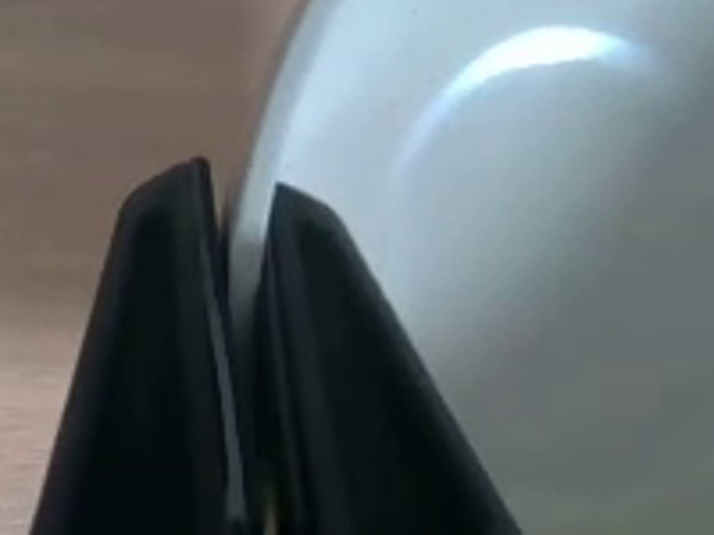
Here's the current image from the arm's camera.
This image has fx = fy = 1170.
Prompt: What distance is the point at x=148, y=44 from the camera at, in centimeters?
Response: 18.3

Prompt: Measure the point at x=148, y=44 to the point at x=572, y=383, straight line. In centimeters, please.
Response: 8.5

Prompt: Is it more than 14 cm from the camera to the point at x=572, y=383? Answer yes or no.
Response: yes

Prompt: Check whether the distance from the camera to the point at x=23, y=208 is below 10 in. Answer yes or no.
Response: yes

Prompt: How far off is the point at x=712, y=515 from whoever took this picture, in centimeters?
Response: 19.3

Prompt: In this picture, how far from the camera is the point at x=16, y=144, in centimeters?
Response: 16.3

